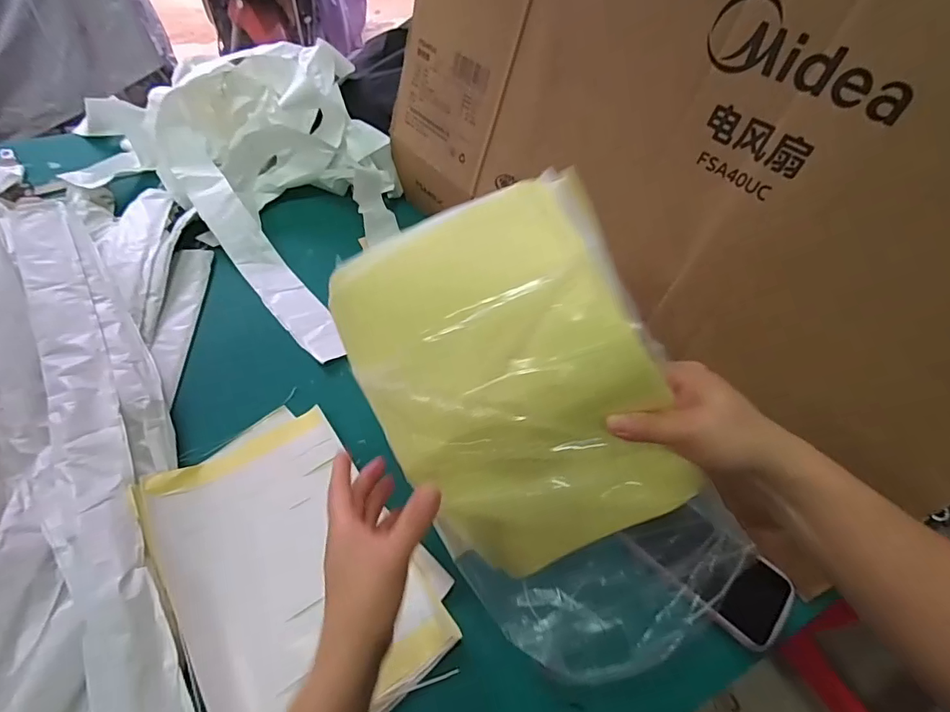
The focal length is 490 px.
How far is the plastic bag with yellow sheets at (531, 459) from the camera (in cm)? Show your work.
Edges: (433, 215), (651, 667)
True span ≈ 37.4 cm
Apparent span = √((651 − 433)² + (667 − 215)²) = 502 px
Depth = focal length × true span ÷ apparent span = 490 × 37.4 ÷ 502 = 36.5 cm
